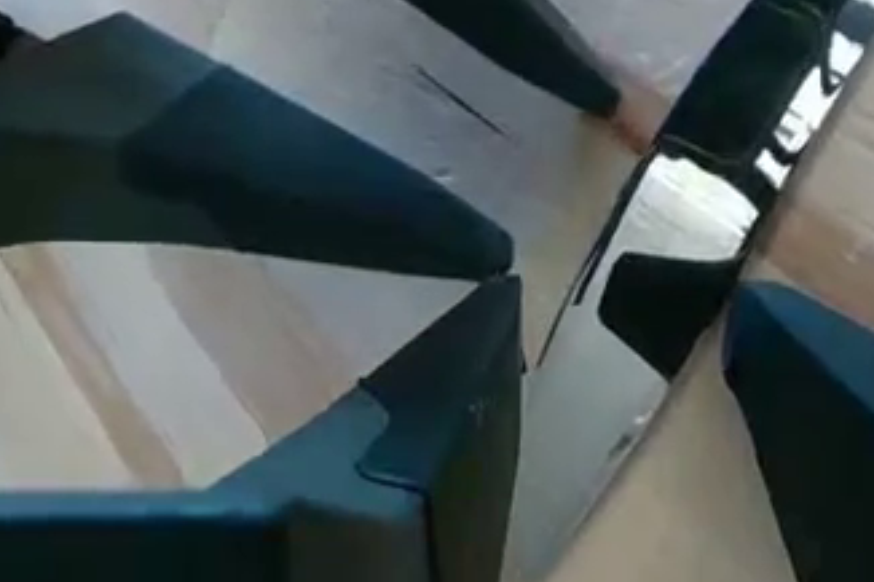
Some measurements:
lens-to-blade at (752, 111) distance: 0.11 metres
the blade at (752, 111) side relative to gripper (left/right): right
